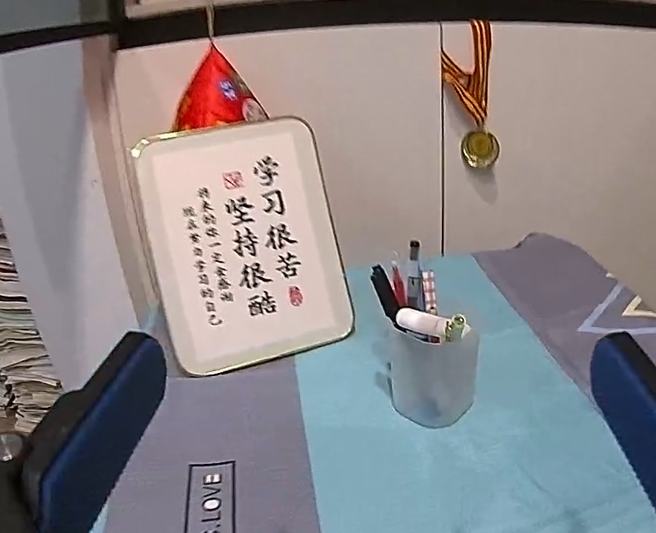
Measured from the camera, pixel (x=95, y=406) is 9 cm away.
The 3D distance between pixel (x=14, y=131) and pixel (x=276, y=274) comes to 54 cm.
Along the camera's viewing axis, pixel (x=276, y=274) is 52 cm out.
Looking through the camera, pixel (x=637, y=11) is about 69 cm away.
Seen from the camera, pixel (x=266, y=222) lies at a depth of 52 cm.
